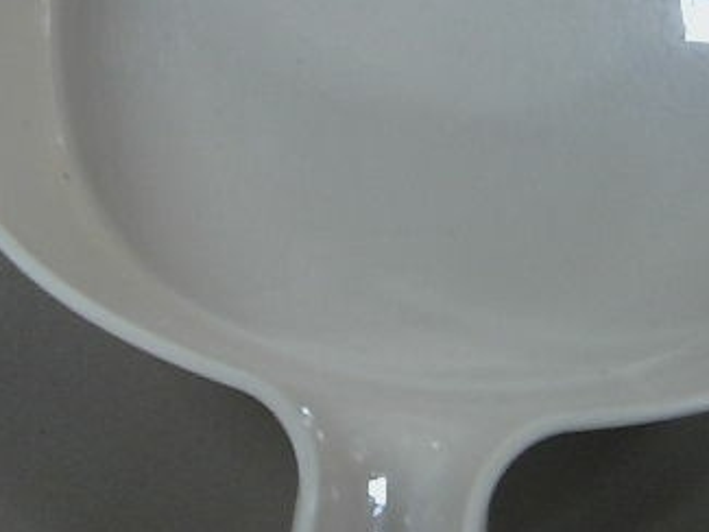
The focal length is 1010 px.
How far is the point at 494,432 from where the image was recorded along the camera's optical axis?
194 millimetres

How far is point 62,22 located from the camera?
0.252m

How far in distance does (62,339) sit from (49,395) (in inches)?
0.52

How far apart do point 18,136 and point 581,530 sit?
0.154 meters

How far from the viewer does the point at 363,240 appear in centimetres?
23.8

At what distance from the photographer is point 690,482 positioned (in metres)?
0.224

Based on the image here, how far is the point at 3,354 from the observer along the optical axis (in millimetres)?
237

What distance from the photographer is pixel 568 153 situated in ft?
0.786

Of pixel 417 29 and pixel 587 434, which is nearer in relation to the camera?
pixel 587 434

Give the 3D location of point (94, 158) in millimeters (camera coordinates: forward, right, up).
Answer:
(243, -63, 26)

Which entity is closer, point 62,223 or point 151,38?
point 62,223

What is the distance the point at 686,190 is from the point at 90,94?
144 mm

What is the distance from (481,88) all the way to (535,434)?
3.55 inches

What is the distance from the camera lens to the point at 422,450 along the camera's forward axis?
0.191m

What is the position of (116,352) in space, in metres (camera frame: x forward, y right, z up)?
(0.236, -0.055, -0.020)

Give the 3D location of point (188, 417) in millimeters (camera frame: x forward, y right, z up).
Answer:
(232, -38, -34)

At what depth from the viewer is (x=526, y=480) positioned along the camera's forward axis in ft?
0.740

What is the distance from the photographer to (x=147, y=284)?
0.234 m

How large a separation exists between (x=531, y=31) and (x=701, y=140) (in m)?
0.048

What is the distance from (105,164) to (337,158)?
5.6 centimetres
